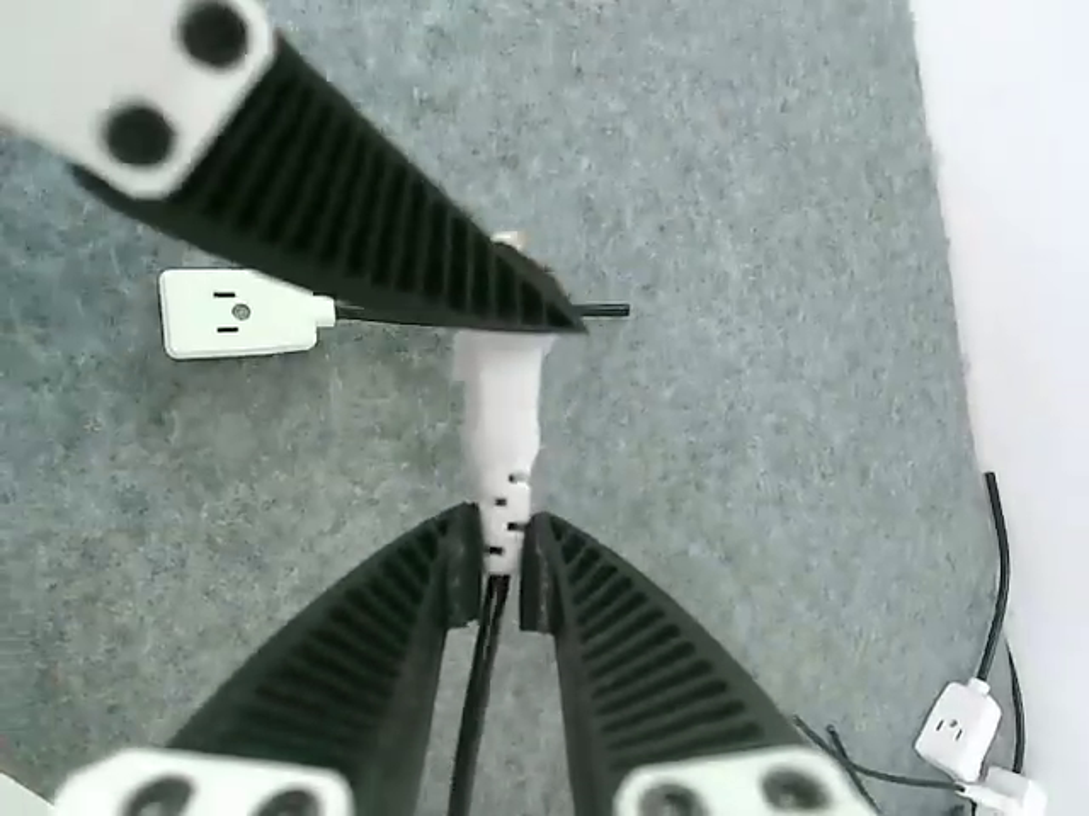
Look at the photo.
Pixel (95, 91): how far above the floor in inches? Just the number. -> 9.2
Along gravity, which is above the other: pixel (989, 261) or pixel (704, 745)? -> pixel (704, 745)
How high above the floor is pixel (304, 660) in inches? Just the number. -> 8.4
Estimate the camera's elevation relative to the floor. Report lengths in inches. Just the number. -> 12.1
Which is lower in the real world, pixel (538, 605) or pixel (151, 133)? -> pixel (538, 605)
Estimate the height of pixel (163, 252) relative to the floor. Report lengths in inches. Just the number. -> 0.0
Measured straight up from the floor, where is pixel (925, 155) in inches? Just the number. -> 0.0
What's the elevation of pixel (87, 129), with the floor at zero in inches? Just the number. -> 9.1
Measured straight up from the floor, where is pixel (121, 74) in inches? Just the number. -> 9.1
